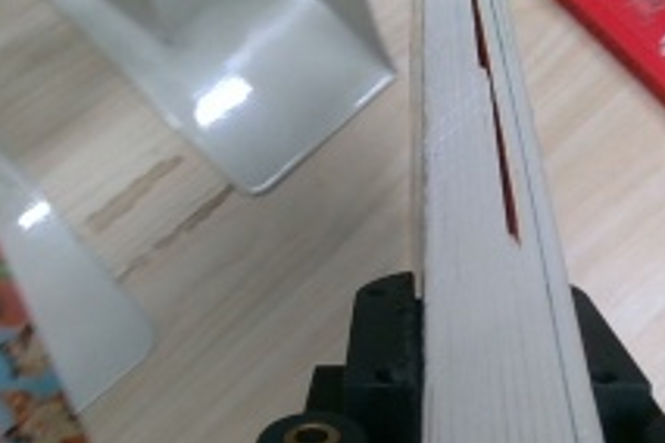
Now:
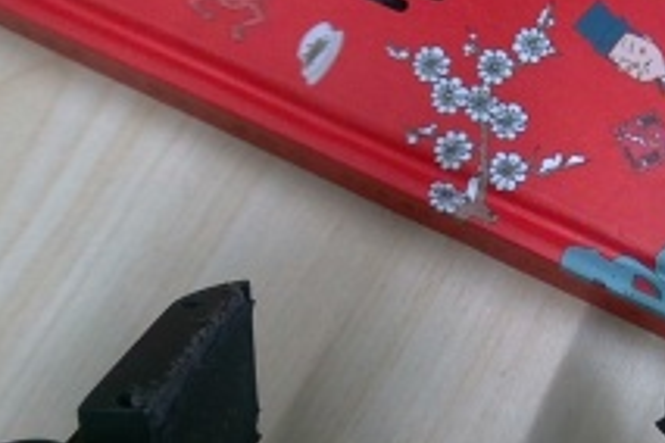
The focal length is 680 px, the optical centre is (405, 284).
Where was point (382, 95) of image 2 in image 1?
out of view
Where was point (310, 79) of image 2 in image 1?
[663, 53]
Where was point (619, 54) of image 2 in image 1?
out of view
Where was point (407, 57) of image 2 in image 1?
out of view
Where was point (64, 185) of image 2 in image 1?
[550, 59]
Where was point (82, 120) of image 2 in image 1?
[562, 35]
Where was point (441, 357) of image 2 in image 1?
out of view
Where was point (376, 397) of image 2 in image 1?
[648, 181]
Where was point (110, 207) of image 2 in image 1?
[566, 74]
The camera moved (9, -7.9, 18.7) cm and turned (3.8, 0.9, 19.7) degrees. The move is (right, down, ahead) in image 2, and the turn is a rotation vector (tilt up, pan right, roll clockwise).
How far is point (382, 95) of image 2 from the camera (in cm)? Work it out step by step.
Same point in image 1: out of view, so can't triangulate
Depth: about 12.2 cm
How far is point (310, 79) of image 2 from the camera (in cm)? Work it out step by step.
Same point in image 1: (663, 53)
Lens distortion: small
Without the rotation = (663, 53) rotated by (-3.8, -0.9, -19.7) degrees = (563, 34)
Disparity in x = 563 - 310 = 253 px
Pixels from centre = 563 - 405 = 158 px
Depth = (focal length * move right - pixels from centre * move ahead) / disparity = (680 * 9 - 158 * 18.7) / 253 = (6120 - 2954.6) / 253 = 3165.4 / 253 = 12.5 cm
